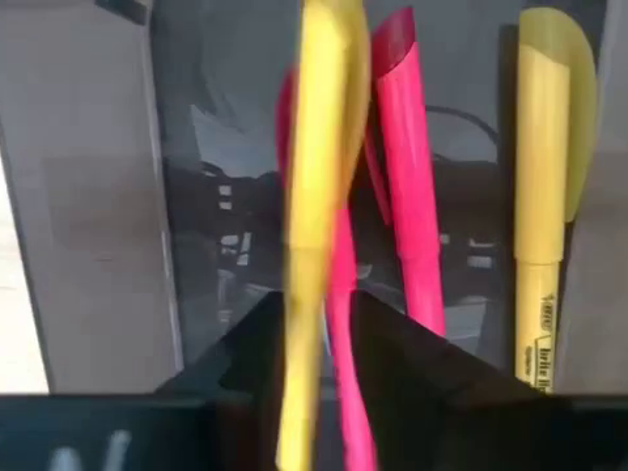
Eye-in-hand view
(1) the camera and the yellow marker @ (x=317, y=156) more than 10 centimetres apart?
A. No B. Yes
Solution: A
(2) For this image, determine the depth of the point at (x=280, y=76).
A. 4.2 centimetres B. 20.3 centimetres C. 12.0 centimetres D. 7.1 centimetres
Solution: C
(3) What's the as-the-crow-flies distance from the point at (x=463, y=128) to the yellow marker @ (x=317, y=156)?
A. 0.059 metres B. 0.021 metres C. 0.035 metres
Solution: A
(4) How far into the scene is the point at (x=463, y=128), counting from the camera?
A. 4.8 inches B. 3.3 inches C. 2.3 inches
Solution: A
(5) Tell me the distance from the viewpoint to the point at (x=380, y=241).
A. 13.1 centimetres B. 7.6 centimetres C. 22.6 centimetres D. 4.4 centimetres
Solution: A
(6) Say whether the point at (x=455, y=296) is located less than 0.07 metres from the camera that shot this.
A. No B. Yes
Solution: A
